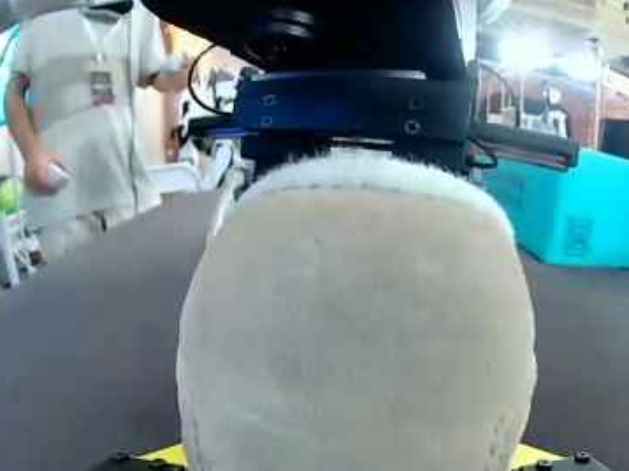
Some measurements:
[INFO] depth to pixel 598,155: 321mm
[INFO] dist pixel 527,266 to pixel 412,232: 378mm
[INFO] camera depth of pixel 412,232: 52mm
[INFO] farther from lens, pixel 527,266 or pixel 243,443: Pixel 527,266
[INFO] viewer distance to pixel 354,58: 95mm
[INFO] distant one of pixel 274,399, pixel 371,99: Pixel 371,99
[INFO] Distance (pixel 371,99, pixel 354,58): 13mm
